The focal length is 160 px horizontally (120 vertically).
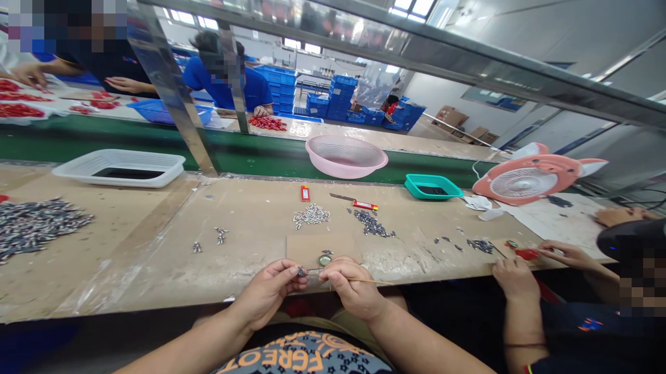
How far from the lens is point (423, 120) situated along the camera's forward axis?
449.0 centimetres

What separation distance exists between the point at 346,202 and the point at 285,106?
182.5 cm

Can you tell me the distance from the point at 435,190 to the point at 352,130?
30.65 inches

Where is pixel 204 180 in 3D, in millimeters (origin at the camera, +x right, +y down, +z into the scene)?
(-384, -44, 505)

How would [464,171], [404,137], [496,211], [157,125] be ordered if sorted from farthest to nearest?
[404,137], [464,171], [157,125], [496,211]

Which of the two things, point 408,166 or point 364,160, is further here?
point 408,166

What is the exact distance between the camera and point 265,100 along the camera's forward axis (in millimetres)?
1092

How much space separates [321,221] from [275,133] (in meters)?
0.717

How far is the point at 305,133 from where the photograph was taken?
954 millimetres

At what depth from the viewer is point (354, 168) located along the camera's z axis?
62.0cm

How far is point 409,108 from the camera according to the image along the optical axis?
10.504 feet

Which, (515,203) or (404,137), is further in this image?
(404,137)

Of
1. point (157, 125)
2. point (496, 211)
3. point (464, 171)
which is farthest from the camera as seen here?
point (464, 171)

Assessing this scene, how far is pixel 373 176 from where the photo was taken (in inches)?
27.79

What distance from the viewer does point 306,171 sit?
0.665 metres

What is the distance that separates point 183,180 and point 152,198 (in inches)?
3.78

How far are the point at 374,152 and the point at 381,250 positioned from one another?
502 mm

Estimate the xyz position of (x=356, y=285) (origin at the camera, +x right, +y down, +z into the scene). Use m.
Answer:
(0.042, 0.187, 0.242)

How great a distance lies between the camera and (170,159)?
0.484 m

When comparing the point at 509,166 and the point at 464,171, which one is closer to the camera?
the point at 509,166

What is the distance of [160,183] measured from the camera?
446mm

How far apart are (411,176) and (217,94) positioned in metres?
1.344

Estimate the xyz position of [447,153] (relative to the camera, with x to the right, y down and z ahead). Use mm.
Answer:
(859, -361, 1171)
